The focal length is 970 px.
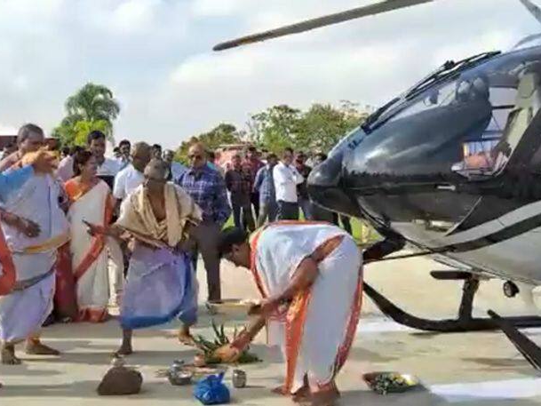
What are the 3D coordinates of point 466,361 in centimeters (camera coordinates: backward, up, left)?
(-701, -115, -143)

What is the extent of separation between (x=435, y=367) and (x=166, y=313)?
2.03m

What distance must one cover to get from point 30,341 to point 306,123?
46.6m

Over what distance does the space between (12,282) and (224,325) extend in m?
2.64

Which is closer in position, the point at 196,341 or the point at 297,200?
the point at 196,341

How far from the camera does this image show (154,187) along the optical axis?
7.15 metres

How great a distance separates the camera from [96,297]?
29.3 ft

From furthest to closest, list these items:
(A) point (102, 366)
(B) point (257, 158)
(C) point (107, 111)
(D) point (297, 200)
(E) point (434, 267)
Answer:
(C) point (107, 111)
(B) point (257, 158)
(D) point (297, 200)
(E) point (434, 267)
(A) point (102, 366)

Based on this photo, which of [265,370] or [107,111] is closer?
[265,370]

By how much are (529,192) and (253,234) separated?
1.69 meters

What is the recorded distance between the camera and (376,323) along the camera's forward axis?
28.5 ft

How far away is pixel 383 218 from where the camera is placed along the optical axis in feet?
20.7

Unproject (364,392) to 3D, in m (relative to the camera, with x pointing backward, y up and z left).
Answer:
(-6.03, -1.18, -0.59)

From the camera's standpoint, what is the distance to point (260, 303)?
5.26m

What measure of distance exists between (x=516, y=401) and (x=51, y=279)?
3.57 m

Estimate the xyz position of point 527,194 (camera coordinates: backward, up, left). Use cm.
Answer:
(-581, 5, -155)

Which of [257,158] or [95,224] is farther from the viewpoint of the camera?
[257,158]

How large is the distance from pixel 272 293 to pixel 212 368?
1.52 m

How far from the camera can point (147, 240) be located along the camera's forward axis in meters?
7.16

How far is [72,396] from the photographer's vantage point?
6.09 m

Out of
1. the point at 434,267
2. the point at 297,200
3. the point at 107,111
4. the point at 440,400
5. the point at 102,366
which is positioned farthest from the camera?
the point at 107,111

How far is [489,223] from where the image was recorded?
5.96 m

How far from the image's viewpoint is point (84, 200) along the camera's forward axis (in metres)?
8.48
